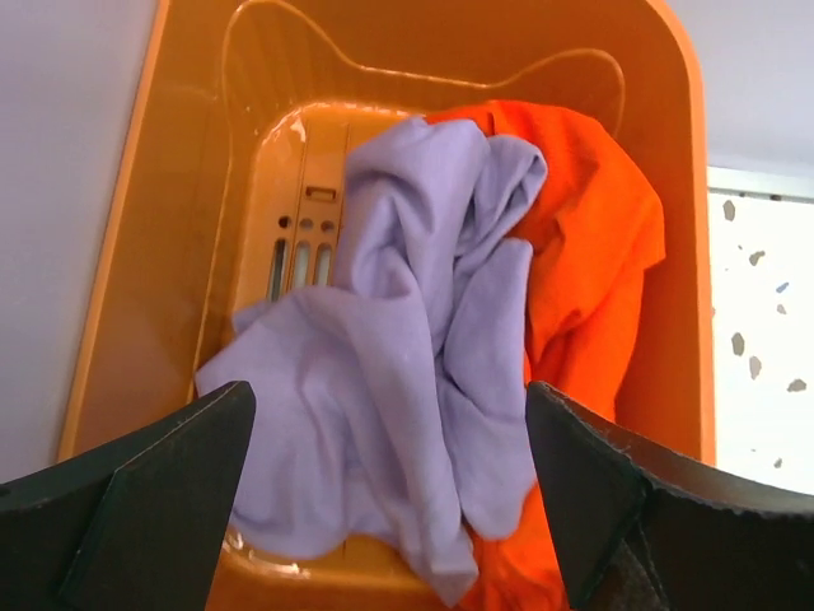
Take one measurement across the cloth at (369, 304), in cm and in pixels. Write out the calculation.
Real size ≈ 23.1 cm
Opposite edges: (362, 532), (375, 139)
Size in the image = √((375 - 362)² + (532 - 139)²) = 393 px
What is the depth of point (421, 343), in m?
0.22
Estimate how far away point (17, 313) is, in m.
0.16
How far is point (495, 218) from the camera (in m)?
0.25
